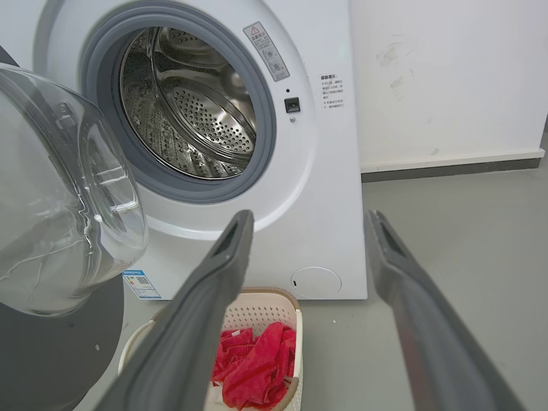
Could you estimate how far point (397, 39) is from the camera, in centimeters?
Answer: 81.7
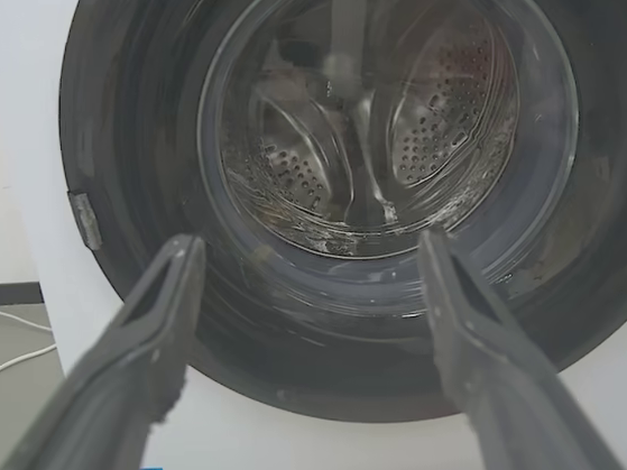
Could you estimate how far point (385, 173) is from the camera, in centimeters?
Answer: 51.1
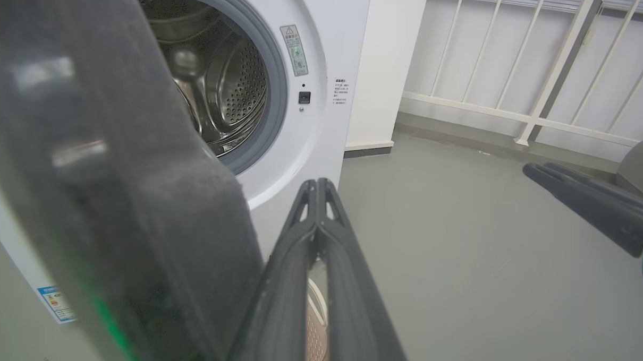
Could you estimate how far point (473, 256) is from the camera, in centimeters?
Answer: 82.6
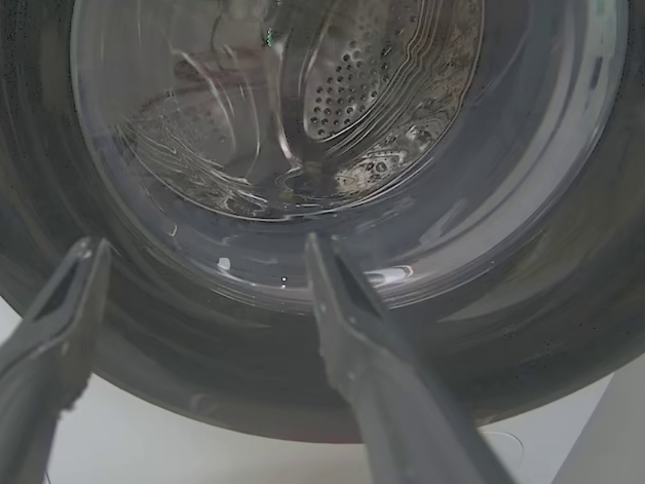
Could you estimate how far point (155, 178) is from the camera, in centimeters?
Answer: 36.0
